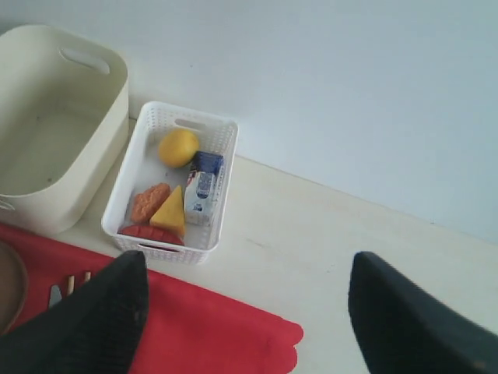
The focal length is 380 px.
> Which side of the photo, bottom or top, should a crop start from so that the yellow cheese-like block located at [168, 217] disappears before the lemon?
bottom
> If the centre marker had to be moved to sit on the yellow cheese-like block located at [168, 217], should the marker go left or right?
left
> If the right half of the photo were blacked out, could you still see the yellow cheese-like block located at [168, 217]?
yes
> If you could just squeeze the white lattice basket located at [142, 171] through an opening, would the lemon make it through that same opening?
yes
